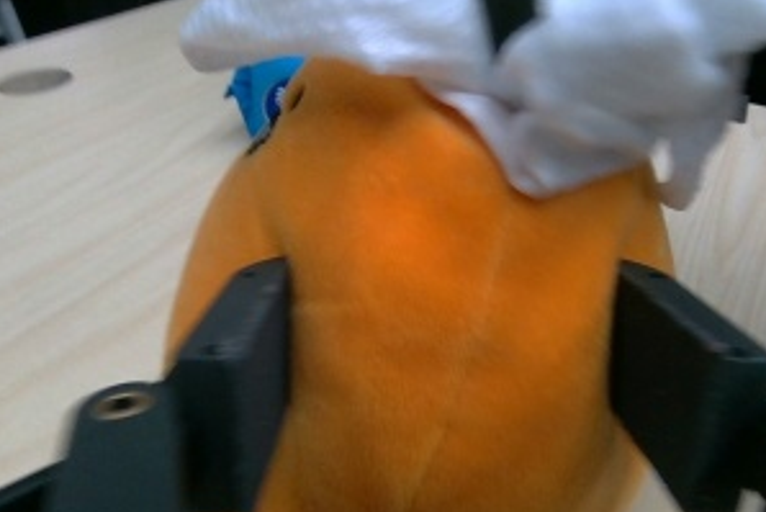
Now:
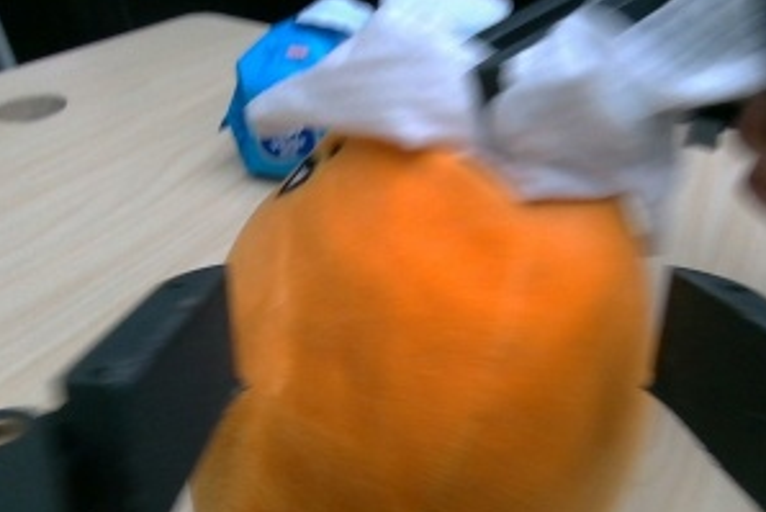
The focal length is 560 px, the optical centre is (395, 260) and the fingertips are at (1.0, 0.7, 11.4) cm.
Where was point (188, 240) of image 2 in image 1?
[192, 209]
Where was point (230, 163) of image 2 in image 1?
[236, 133]
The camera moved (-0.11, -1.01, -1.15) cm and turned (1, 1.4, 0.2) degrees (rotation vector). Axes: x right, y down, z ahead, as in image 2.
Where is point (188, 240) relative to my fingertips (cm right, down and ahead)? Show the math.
In image 1: (192, 209)
Lens distortion: small
Without the rotation = (192, 209) rotated by (-1, -1.4, -0.2) degrees = (177, 219)
Shift in y = 219 - 240 = -21 px
Pixels from centre = 219 - 260 = -41 px
Depth = (focal length × move down - pixels from centre × move ahead) / shift = (560 × (-1.01) - (-41) × (-1.15)) / (-21) = (-565.6 - 47.15) / (-21) = -612.75 / (-21) = 29.2 cm
Right of the camera = (x - centre x) × depth / focal length = (188 - 395) × 29.2 / 560 = -10.8 cm
Down from the camera = (y - centre y) × depth / focal length = (240 - 260) × 29.2 / 560 = -1.0 cm
Offset = (right, down, depth) - fingertips = (-10.8, -1.0, 29.2) - (1.0, 0.7, 11.4) = (-11.8, -1.7, 17.8) cm
Between the fingers? no
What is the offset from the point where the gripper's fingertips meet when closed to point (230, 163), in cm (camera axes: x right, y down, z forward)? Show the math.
In image 1: (236, 133)
Lens distortion: small
Without the rotation = (236, 133) rotated by (-1, -1.4, -0.2) degrees = (221, 143)
Shift in y = 143 - 163 = -20 px
Pixels from centre = 143 - 260 = -117 px
Depth = (focal length × move down - pixels from centre × move ahead) / shift = (560 × (-1.01) - (-117) × (-1.15)) / (-20) = (-565.6 - 134.55) / (-20) = -700.15 / (-20) = 35.0 cm
Right of the camera = (x - centre x) × depth / focal length = (230 - 395) × 35.0 / 560 = -10.3 cm
Down from the camera = (y - centre y) × depth / focal length = (163 - 260) × 35.0 / 560 = -6.1 cm
Offset = (right, down, depth) - fingertips = (-10.3, -6.1, 35.0) - (1.0, 0.7, 11.4) = (-11.3, -6.8, 23.6) cm
Between the fingers? no
